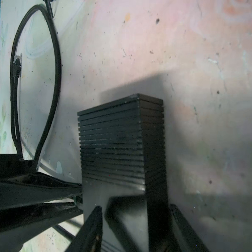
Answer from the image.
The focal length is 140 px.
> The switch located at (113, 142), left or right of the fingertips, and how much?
Left: 1.1 cm.
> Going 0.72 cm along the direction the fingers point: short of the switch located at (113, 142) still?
Yes.
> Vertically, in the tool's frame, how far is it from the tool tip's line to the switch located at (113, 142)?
Up: 4.1 cm.
